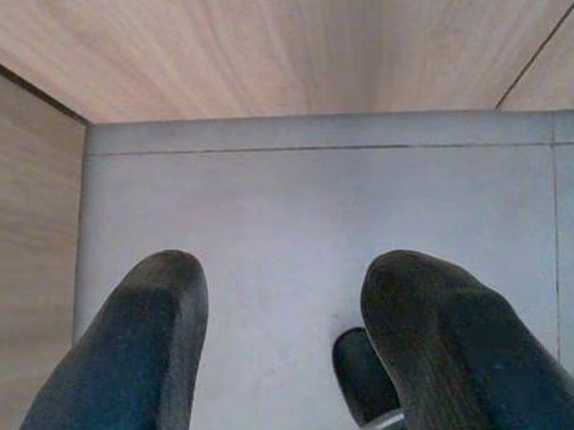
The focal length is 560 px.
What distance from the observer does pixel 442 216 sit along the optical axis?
68.4cm

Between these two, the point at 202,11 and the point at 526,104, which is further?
the point at 526,104

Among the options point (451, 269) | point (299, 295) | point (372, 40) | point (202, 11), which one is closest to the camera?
point (451, 269)

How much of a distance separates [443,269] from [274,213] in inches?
24.18

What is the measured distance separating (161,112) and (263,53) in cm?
20.2

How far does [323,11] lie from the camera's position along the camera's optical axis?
17.17 inches

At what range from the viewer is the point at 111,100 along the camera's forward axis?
24.73 inches

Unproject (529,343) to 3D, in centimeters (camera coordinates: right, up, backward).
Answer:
(2.9, -1.5, -6.8)

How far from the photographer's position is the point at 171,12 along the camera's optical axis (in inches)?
17.07

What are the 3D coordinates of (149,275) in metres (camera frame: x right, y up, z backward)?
(-0.020, -0.009, -0.079)

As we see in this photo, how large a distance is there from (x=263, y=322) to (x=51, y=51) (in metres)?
0.39

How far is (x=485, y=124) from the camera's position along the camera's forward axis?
68.7 centimetres

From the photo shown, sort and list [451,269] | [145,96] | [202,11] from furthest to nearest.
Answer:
1. [145,96]
2. [202,11]
3. [451,269]

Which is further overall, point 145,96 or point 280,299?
point 280,299

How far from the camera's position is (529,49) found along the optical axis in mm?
505

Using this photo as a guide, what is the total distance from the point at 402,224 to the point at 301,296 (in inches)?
5.96

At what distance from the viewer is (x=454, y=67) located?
542 mm

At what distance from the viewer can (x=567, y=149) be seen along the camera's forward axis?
676 mm

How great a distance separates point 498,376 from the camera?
0.06 m

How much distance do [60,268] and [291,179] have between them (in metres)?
0.30

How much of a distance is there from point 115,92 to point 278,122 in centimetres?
20.8

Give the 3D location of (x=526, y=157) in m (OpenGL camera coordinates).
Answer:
(0.283, 0.068, -0.680)

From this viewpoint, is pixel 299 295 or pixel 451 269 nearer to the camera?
pixel 451 269
